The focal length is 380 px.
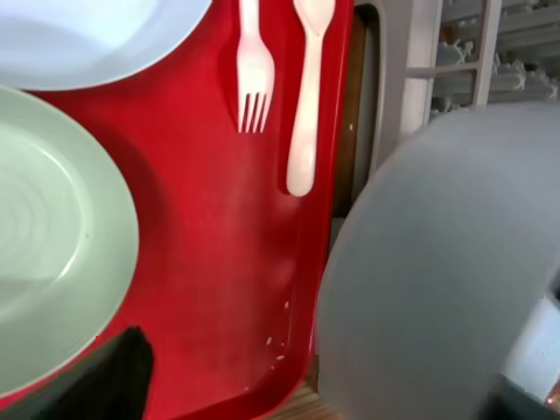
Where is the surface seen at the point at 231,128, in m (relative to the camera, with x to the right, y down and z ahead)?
(-0.029, -0.049, 0.229)

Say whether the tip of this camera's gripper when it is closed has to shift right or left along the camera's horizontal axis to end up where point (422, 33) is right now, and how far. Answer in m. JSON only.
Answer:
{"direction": "right", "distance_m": 0.084}

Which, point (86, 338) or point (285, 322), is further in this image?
point (285, 322)

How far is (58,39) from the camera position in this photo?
0.560 ft

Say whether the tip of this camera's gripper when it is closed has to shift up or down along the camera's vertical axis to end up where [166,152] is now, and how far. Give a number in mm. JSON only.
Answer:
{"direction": "up", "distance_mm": 66}

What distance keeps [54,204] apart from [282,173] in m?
0.134

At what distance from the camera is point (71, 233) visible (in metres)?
0.190

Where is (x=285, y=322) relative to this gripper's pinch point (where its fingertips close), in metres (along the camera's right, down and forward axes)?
(0.004, 0.050, 0.186)

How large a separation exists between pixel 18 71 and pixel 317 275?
20.6 cm

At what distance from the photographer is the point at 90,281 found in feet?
0.609

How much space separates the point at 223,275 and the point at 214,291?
0.037 ft

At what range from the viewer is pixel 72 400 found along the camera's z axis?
0.063 metres

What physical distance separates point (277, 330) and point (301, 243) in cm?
6.7

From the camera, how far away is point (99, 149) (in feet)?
0.550

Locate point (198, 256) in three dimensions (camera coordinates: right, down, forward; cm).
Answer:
(-5.0, 2.8, 23.2)

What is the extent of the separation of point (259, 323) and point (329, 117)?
0.495 ft

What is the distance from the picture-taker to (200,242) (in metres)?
0.231

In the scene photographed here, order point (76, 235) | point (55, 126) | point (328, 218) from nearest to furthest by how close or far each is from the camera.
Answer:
1. point (55, 126)
2. point (76, 235)
3. point (328, 218)

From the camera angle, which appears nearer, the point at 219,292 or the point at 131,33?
the point at 131,33

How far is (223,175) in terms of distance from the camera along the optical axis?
23.1 centimetres

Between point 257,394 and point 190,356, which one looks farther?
point 257,394

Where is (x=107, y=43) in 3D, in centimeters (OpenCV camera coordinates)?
(-8.2, -7.9, 17.9)

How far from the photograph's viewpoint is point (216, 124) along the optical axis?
22.3cm

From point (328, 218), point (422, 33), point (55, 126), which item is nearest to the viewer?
point (55, 126)

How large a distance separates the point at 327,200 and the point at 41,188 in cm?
16.9

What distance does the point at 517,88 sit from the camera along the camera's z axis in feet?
0.780

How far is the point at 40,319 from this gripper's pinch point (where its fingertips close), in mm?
144
